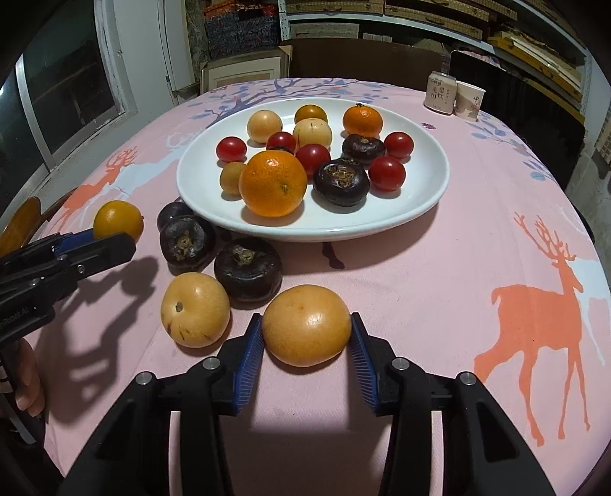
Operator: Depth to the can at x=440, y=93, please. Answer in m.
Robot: About 0.329 meters
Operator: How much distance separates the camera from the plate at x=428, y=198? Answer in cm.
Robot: About 14.4 centimeters
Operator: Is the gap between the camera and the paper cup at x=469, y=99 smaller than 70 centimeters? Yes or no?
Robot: Yes
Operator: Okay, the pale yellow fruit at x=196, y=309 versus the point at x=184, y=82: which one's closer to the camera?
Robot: The pale yellow fruit at x=196, y=309
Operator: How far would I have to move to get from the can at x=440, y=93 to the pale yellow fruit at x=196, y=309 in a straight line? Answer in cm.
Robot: About 53.7 centimeters
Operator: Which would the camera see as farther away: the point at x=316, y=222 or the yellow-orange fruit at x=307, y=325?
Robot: The point at x=316, y=222
